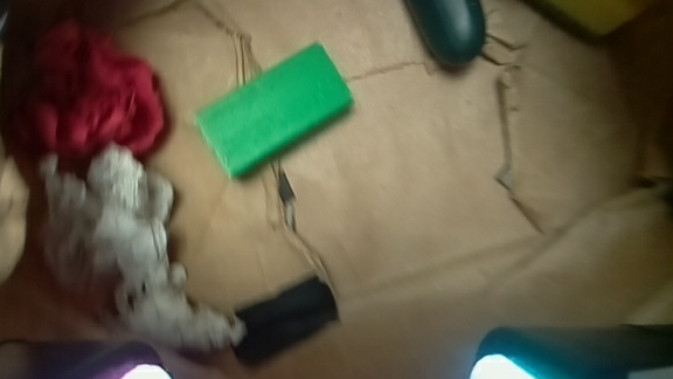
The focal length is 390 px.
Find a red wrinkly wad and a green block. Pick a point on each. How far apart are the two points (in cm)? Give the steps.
Red wrinkly wad: pixel (95, 98), depth ≈ 14.2 cm
Green block: pixel (258, 119), depth ≈ 15.5 cm
Gap in the image plane ≈ 6.1 cm
Depth gap = 15.5 - 14.2 = 1.3 cm
Distance = sqrt(gap in the image plane^2 + depth gap^2) = sqrt(6.1^2 + 1.3^2) = 6.2 cm
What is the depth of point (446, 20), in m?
0.15
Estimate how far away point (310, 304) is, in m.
0.17
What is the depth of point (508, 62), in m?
0.16
